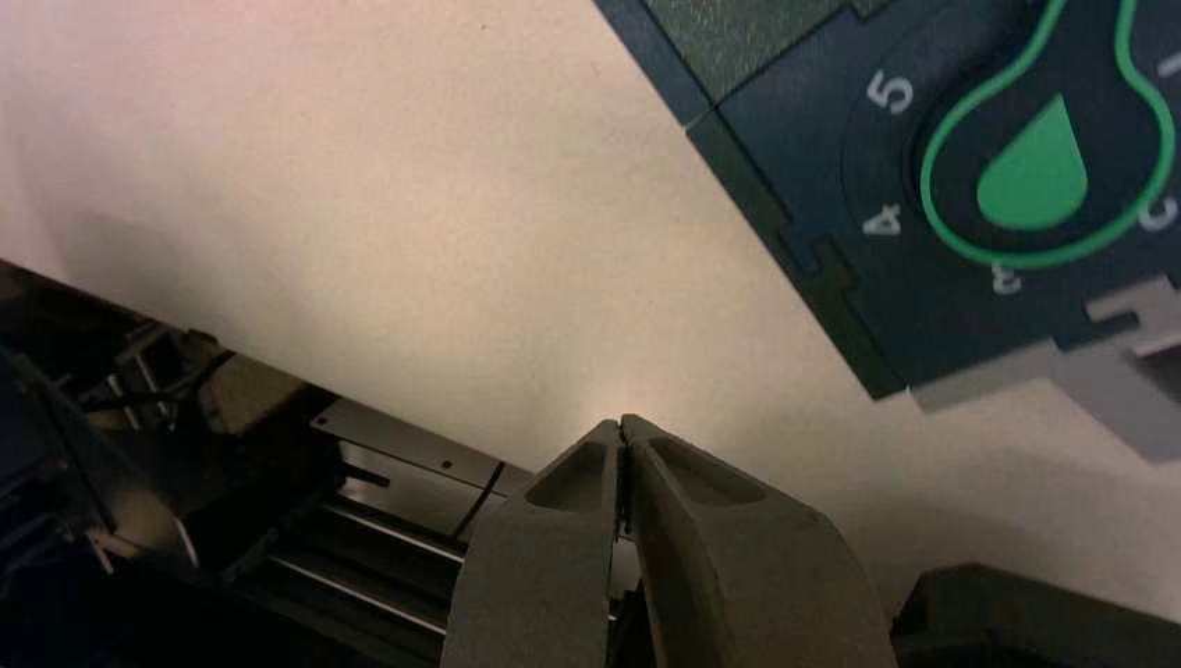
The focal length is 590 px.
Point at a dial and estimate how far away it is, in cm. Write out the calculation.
Pixel: (1038, 174)
Endpoints: (991, 75), (1138, 215)
Size in the image = √((1138 − 991)² + (215 − 75)²) = 203 px
Real size ≈ 4.0 cm
Distance from the camera = focal length × real size ÷ size in the image = 590 × 4.0 ÷ 203 = 11.6 cm
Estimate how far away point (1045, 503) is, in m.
0.27
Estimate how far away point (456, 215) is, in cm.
30.9
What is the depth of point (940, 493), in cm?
28.5
